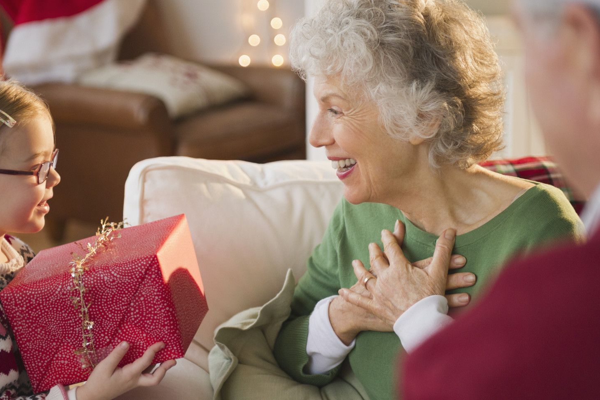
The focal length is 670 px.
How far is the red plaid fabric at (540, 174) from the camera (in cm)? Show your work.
Opposite edges: (481, 162), (581, 212)
Real size ≈ 27.3 cm
Size in pixels = √((581 − 481)² + (212 − 162)²) = 112 px
Depth = focal length × real size / size in pixels = 670 × 27.3 / 112 = 163.3 cm
